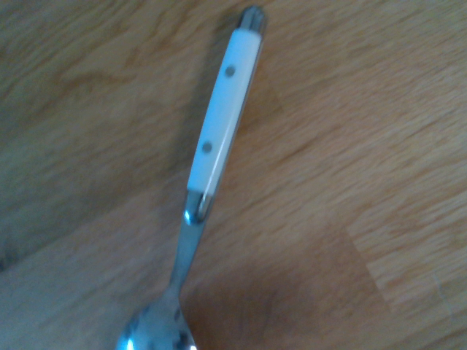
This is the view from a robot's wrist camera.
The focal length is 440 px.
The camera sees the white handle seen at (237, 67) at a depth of 7.8 inches.
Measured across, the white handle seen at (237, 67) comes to 0.6 inches.
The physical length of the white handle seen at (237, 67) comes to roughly 3.0 inches.
